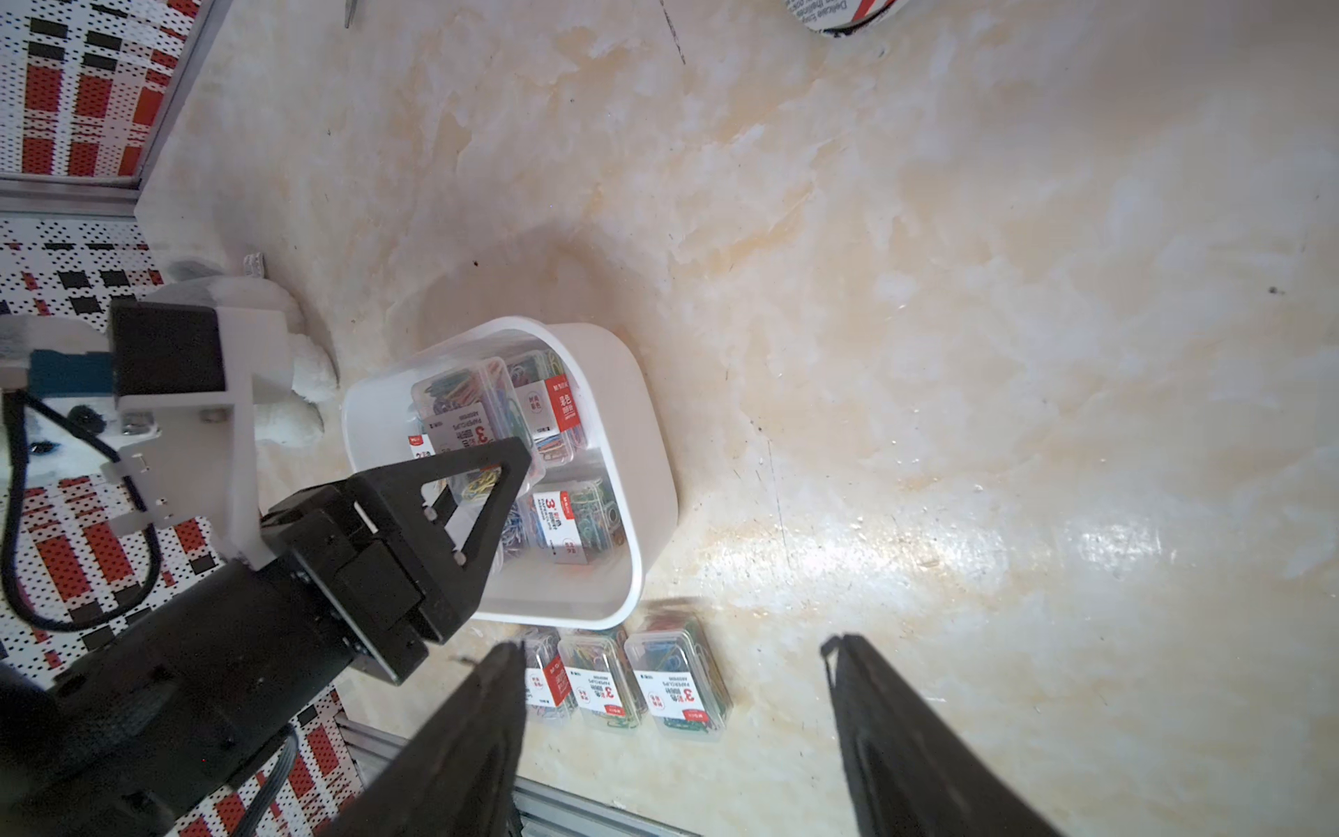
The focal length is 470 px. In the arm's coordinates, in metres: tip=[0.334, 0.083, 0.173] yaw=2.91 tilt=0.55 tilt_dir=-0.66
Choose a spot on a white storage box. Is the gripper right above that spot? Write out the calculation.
White storage box: pixel (541, 591)
Where the gripper would land: (838, 447)
Gap right in the image ≈ -0.170 m
Gap up in the image ≈ -0.108 m
Image right, in the arm's axes = (cos(yaw), sin(yaw)) = (cos(2.91), sin(2.91)) = (-0.973, 0.230)
Image up, in the arm's axes = (-sin(yaw), cos(yaw)) = (-0.230, -0.973)
Move = gap right · image right + gap up · image up = -0.170 · (-0.973, 0.230) + (-0.108) · (-0.230, -0.973) = (0.190, 0.066) m
Goal = tip + move = (0.334, 0.083) + (0.190, 0.066) = (0.524, 0.149) m
Distance to move = √(0.190² + 0.066²) = 0.201 m
Lined up (within 0.02 m)? 0.201 ≥ 0.02, so no
